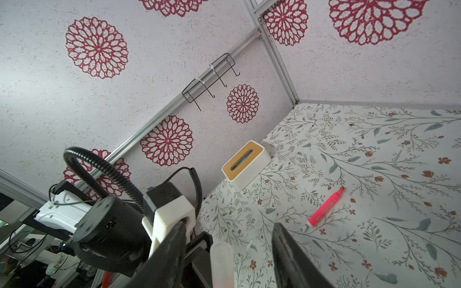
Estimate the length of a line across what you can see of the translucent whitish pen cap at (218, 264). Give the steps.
True size ≈ 1.5 cm
Opposite edges: (211, 265), (233, 264)
Size in the image = √((233 - 211)² + (265 - 264)²) = 22 px
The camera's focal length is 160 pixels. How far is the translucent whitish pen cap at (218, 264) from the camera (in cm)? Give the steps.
Depth = focal length · true size / size in the image = 160 · 1.5 / 22 = 10.9 cm
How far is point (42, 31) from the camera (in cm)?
47.2
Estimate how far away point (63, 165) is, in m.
0.56
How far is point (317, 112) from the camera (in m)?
0.66
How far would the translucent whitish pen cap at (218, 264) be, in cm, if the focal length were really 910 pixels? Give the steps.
Depth = focal length · true size / size in the image = 910 · 1.5 / 22 = 62.0 cm
